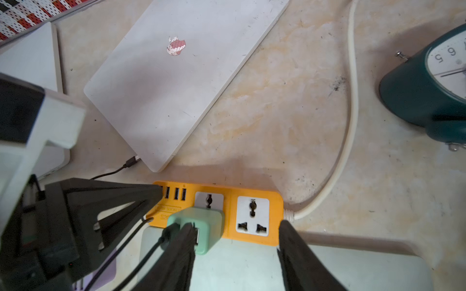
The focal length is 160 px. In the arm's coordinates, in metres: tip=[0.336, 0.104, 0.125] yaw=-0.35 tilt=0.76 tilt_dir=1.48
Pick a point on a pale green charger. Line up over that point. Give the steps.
Pale green charger: at (201, 219)
Where the gripper would land: (253, 216)
Gap right in the picture ≈ -0.038 m
Gap up in the picture ≈ 0.002 m
Picture right, in the arm's axes = (cos(yaw), sin(yaw)) = (cos(-0.35), sin(-0.35)) = (0.939, -0.343)
Picture up, in the arm's axes = (-sin(yaw), cos(yaw)) = (0.343, 0.939)
Move = gap right × picture right + gap up × picture up = -0.038 × (0.939, -0.343) + 0.002 × (0.343, 0.939) = (-0.035, 0.015) m
New position = tip + move = (0.336, 0.104) + (-0.035, 0.015) = (0.301, 0.119) m
Length of the move = √((-0.035)² + 0.015²) = 0.038 m
Lined up already (within 0.02 m)? 0.038 ≥ 0.02, so no
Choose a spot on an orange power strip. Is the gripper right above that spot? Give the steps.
Orange power strip: at (229, 201)
Where the gripper would land: (253, 216)
Gap right in the picture ≈ -0.025 m
Gap up in the picture ≈ 0.013 m
Picture right, in the arm's axes = (cos(yaw), sin(yaw)) = (cos(-0.35), sin(-0.35)) = (0.939, -0.343)
Picture up, in the arm's axes = (-sin(yaw), cos(yaw)) = (0.343, 0.939)
Move = gap right × picture right + gap up × picture up = -0.025 × (0.939, -0.343) + 0.013 × (0.343, 0.939) = (-0.019, 0.021) m
New position = tip + move = (0.336, 0.104) + (-0.019, 0.021) = (0.317, 0.125) m
Length of the move = √((-0.019)² + 0.021²) = 0.028 m
Lined up (within 0.02 m)? 0.028 ≥ 0.02, so no
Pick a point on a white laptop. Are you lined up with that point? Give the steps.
White laptop: at (176, 88)
Where the gripper would land: (253, 216)
Gap right in the picture ≈ -0.111 m
Gap up in the picture ≈ 0.161 m
Picture right, in the arm's axes = (cos(yaw), sin(yaw)) = (cos(-0.35), sin(-0.35)) = (0.939, -0.343)
Picture up, in the arm's axes = (-sin(yaw), cos(yaw)) = (0.343, 0.939)
Move = gap right × picture right + gap up × picture up = -0.111 × (0.939, -0.343) + 0.161 × (0.343, 0.939) = (-0.049, 0.189) m
New position = tip + move = (0.336, 0.104) + (-0.049, 0.189) = (0.287, 0.293) m
Length of the move = √((-0.049)² + 0.189²) = 0.195 m
Lined up (within 0.02 m)? 0.195 ≥ 0.02, so no
